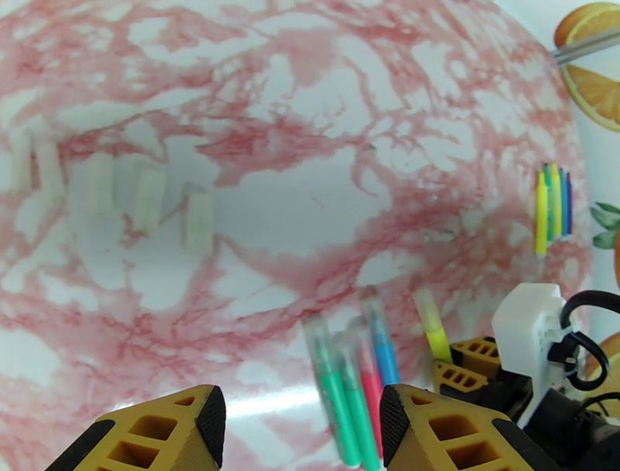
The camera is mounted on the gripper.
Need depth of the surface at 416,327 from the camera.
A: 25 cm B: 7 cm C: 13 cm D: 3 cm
A
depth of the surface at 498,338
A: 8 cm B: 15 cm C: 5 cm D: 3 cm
B
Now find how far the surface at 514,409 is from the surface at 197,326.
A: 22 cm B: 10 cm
A
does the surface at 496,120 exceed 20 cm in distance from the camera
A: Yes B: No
A
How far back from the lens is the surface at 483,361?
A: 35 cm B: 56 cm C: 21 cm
C
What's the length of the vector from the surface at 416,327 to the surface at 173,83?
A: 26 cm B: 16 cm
A
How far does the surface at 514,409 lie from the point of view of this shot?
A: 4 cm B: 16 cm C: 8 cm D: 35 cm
B
